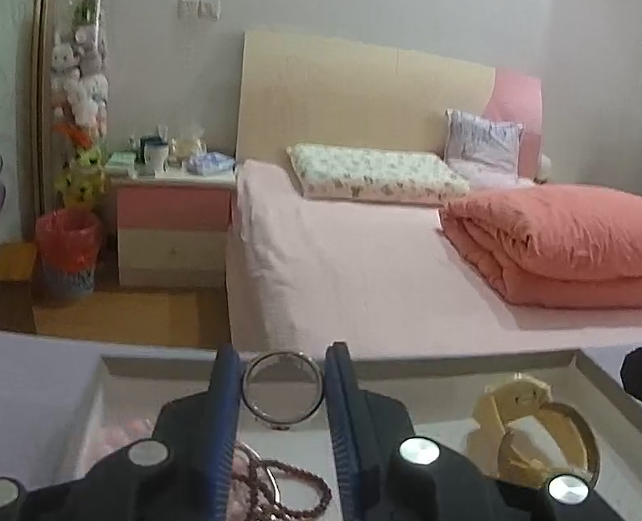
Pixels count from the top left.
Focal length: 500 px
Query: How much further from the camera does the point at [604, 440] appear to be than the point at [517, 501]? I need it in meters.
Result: 0.20 meters
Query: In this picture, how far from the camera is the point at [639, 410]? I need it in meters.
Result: 0.26 meters
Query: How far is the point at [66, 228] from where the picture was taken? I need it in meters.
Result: 1.74 meters
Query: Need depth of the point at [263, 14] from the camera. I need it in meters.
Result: 1.90 meters
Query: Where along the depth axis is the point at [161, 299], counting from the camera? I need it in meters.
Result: 1.82 meters
